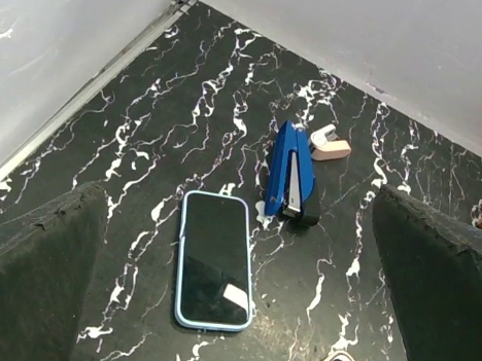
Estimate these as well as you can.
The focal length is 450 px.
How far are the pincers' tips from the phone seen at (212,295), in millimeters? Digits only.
316

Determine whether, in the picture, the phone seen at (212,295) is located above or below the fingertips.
below

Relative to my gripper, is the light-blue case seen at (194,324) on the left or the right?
left

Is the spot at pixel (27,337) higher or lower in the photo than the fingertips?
lower

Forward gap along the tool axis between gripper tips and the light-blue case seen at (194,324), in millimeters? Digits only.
50

